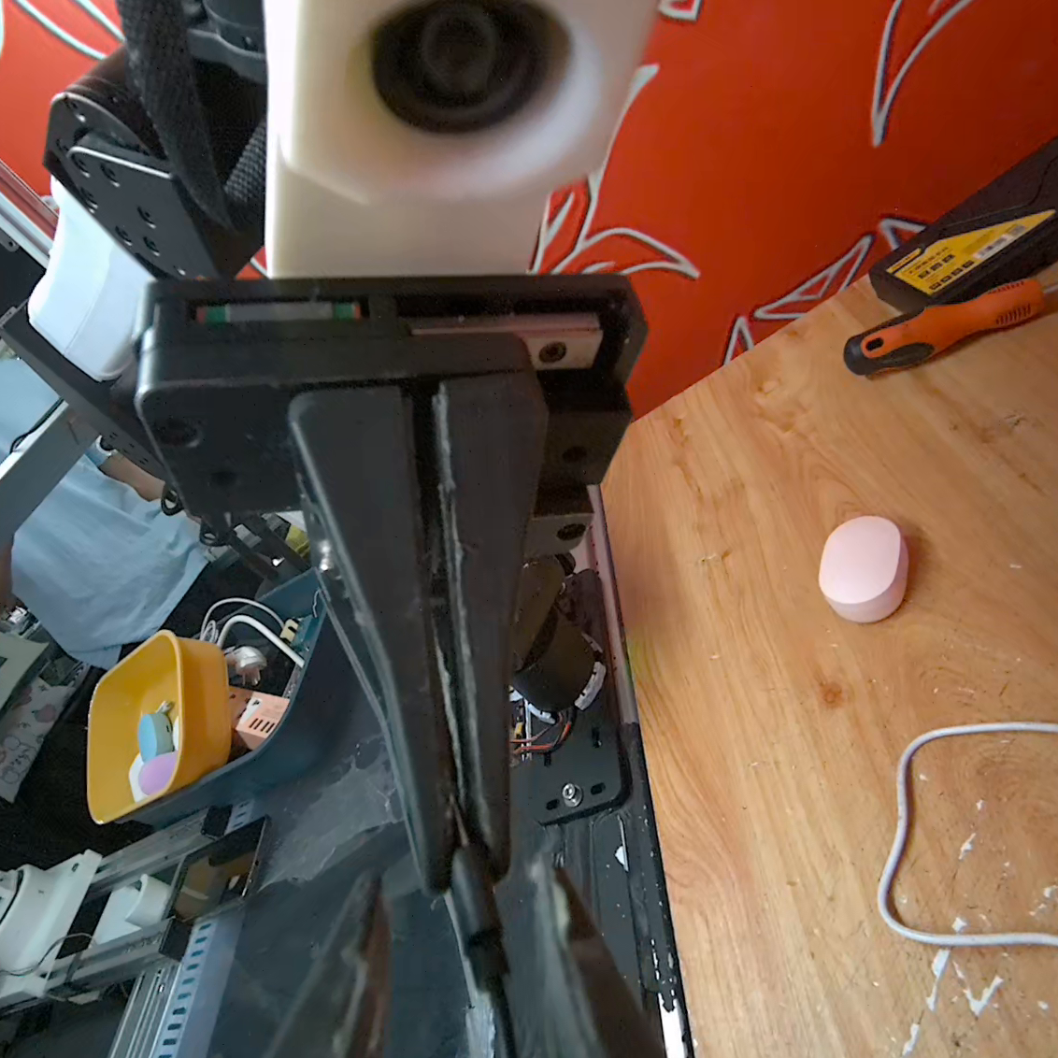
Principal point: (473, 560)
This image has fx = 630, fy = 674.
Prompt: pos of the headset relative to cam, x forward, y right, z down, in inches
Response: [14.0, 9.0, 0.5]

